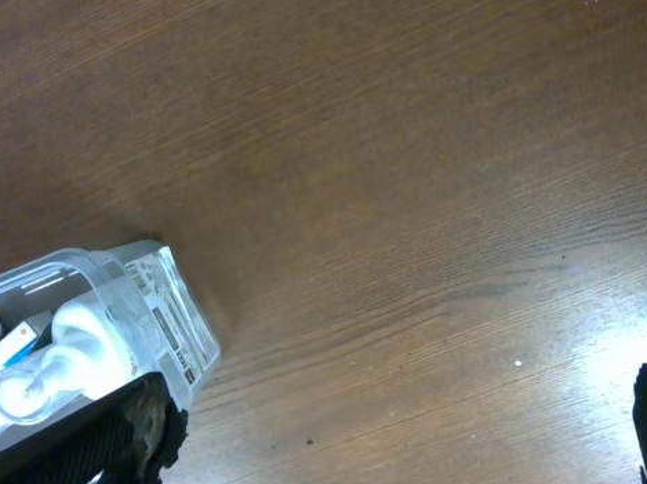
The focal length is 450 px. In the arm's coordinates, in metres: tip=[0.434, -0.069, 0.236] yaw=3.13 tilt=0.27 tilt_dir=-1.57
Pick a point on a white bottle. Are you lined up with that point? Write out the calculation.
White bottle: at (83, 366)
Going straight down, the gripper lands at: (388, 227)
Gap right in the image ≈ -0.167 m
Gap up in the image ≈ -0.062 m
Image right, in the arm's axes = (cos(yaw), sin(yaw)) = (cos(3.13), sin(3.13)) = (-1.000, 0.012)
Image up, in the arm's axes = (-sin(yaw), cos(yaw)) = (-0.012, -1.000)
Move = gap right × image right + gap up × image up = -0.167 × (-1.000, 0.012) + (-0.062) × (-0.012, -1.000) = (0.168, 0.060) m
New position = tip + move = (0.434, -0.069) + (0.168, 0.060) = (0.602, -0.009) m
Length of the move = √(0.168² + 0.060²) = 0.178 m
Lined up (within 0.02 m)? 0.178 ≥ 0.02, so no
